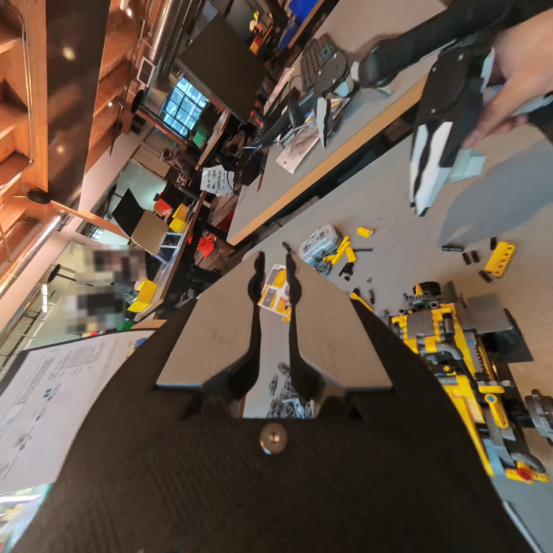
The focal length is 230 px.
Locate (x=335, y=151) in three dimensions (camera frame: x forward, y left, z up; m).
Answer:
(0.530, -0.135, 0.285)

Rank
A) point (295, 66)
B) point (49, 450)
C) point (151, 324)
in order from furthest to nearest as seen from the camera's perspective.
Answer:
1. point (295, 66)
2. point (151, 324)
3. point (49, 450)

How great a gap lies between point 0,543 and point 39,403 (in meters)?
1.228

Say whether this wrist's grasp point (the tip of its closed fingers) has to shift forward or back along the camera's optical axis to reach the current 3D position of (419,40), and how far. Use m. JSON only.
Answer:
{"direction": "forward", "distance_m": 0.055}

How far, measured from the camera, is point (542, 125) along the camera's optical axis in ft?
0.991

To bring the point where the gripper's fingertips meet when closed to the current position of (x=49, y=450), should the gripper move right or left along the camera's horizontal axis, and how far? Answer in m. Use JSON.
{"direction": "left", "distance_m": 0.369}

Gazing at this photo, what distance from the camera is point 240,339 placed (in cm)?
7.7

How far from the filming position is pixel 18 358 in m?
0.540

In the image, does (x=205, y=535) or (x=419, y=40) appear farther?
(x=419, y=40)

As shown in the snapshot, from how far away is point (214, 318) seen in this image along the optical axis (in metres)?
0.086

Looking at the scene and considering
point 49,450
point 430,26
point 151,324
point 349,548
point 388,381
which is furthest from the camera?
point 151,324

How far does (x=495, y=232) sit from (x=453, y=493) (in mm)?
359

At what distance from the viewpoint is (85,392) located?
452 mm

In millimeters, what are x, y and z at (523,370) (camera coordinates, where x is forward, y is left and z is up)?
(224, -239, -91)

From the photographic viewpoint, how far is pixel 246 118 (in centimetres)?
104.7

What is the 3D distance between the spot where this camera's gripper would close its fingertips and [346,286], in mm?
319

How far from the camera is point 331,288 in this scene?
102 mm

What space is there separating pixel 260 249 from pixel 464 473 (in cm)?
78.2

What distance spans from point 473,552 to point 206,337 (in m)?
0.072

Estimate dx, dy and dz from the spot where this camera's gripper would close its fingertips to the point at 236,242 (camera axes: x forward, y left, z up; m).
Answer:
(0.709, 0.148, 0.113)

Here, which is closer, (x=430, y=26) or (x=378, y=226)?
(x=430, y=26)

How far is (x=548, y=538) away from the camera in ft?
0.583

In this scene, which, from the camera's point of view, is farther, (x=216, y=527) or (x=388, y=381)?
(x=388, y=381)

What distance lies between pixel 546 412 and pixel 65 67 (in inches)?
213.77

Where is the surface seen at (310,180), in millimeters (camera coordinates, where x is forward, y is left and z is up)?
(600, -88, 249)

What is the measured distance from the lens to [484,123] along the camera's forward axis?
0.732 ft

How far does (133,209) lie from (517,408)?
6.965ft
